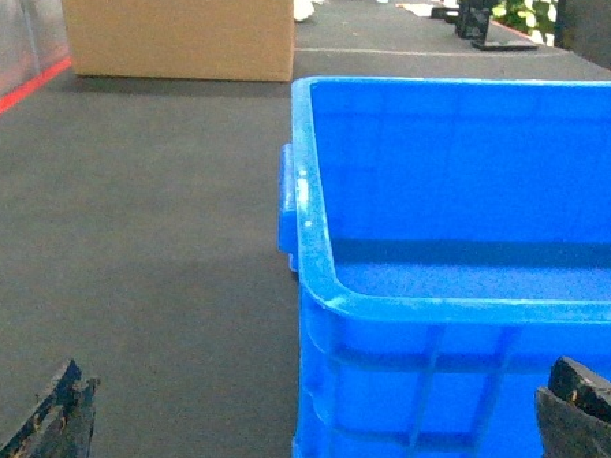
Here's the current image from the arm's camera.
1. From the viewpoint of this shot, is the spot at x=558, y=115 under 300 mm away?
No.
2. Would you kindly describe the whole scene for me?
A large blue plastic bin sits on the right side of a dark grey surface, with black gripper fingers showing at the lower left and lower right corners. A brown cardboard box stands at the top left, near a red strip along the left edge. Some dark equipment and a bit of greenery are partly visible at the top right.
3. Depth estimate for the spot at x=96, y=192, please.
664 mm.
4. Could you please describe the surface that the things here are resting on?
They are resting on a flat, dark grey surface.
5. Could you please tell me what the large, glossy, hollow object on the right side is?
A blue plastic bin.
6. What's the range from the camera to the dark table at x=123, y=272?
508 mm.
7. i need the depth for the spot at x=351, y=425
245 mm.
